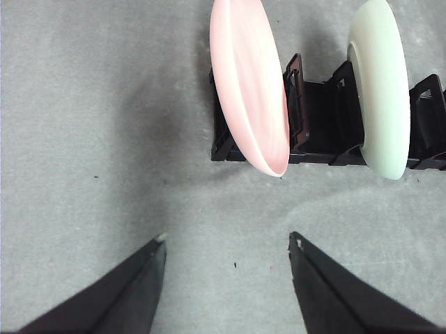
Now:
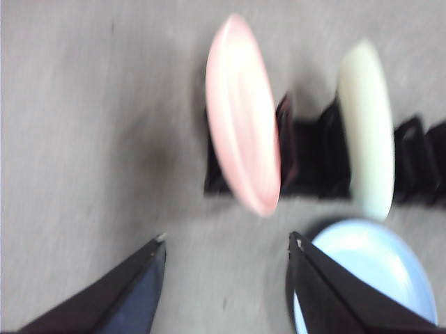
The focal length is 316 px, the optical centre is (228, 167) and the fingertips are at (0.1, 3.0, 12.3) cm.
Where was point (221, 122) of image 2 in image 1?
[228, 89]
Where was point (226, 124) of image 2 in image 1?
[233, 90]
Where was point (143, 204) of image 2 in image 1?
[150, 171]
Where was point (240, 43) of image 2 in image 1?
[244, 5]
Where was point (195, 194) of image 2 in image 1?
[202, 158]
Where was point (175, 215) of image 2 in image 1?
[183, 180]
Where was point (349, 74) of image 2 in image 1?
[363, 30]
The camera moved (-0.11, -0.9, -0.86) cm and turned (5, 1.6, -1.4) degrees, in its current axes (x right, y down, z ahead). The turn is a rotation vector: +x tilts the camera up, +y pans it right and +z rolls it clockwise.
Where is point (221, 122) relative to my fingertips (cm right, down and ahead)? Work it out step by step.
Match in image 1: (228, 89)
Lens distortion: small
Without the rotation = (228, 89) rotated by (-5, -1.6, 1.4) degrees = (221, 118)
Parallax in y = 118 - 122 = -4 px, too small to triangulate
Depth by eye ≈ 25.2 cm
Right of the camera = (x - centre x) · depth / focal length = (221 - 228) · 25.2 / 316 = -0.6 cm
Down from the camera = (y - centre y) · depth / focal length = (122 - 167) · 25.2 / 316 = -3.6 cm
From the fingertips = (right, down, depth) - fingertips = (-0.6, -3.6, 25.2) - (0.1, 3.0, 12.3) = (-0.7, -6.6, 12.9) cm
If I closed now, would that point be between the fingertips? no
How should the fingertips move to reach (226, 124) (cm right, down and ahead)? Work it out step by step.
Match in image 1: (233, 90)
Lens distortion: small
Without the rotation = (233, 90) rotated by (-5, -1.6, 1.4) degrees = (226, 119)
Parallax in y = 119 - 124 = -5 px, too small to triangulate
Depth by eye ≈ 25.1 cm
Right of the camera = (x - centre x) · depth / focal length = (226 - 228) · 25.1 / 316 = -0.2 cm
Down from the camera = (y - centre y) · depth / focal length = (124 - 167) · 25.1 / 316 = -3.4 cm
From the fingertips = (right, down, depth) - fingertips = (-0.2, -3.4, 25.1) - (0.1, 3.0, 12.3) = (-0.3, -6.4, 12.8) cm
If I closed now, would that point be between the fingertips? no
